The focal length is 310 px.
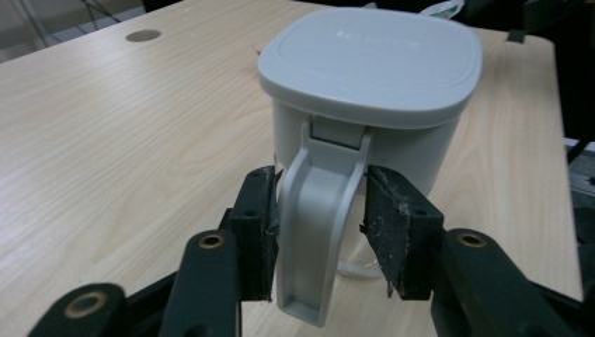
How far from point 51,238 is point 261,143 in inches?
6.02

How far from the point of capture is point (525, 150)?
246 millimetres

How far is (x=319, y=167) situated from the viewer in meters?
0.10

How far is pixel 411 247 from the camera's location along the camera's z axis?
0.07m

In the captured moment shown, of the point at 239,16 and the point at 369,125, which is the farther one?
the point at 239,16

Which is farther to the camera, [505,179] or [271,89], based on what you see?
[505,179]

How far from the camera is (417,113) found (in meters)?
0.10

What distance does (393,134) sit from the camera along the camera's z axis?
9.2 cm

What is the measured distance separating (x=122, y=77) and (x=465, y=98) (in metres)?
0.36

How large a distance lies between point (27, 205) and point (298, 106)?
22.1 cm

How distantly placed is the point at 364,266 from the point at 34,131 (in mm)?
300

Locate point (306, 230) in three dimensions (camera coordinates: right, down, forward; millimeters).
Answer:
(3, 19, 93)

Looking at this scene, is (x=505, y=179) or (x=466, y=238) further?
(x=505, y=179)

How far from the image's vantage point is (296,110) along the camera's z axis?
96mm

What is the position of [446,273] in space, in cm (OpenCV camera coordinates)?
(3.2, 2.3, 6.6)

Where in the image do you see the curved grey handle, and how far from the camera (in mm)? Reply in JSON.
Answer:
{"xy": [316, 232], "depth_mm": 92}

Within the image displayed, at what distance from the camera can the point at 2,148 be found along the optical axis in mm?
250

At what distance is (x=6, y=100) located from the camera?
30.7cm
